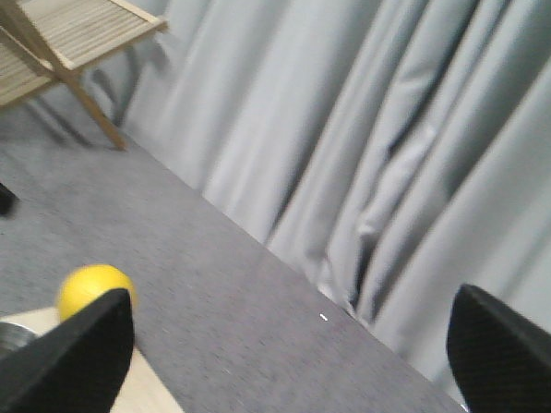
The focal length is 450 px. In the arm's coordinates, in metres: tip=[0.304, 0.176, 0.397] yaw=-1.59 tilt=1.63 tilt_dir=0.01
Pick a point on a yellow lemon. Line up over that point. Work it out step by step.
Yellow lemon: at (87, 283)
Where the gripper would land: below the picture
Gap right in the picture ≈ -0.130 m
Gap up in the picture ≈ 0.265 m
Picture right, in the arm's axes = (cos(yaw), sin(yaw)) = (cos(-1.59), sin(-1.59)) = (-0.019, -1.000)
Picture up, in the arm's axes = (-sin(yaw), cos(yaw)) = (1.000, -0.019)
Move = gap right × picture right + gap up × picture up = -0.130 × (-0.019, -1.000) + 0.265 × (1.000, -0.019) = (0.267, 0.125) m
New position = tip + move = (0.304, 0.176) + (0.267, 0.125) = (0.571, 0.301) m
Distance to move = √(0.267² + 0.125²) = 0.295 m
Lined up already (within 0.02 m)? 0.295 ≥ 0.02, so no
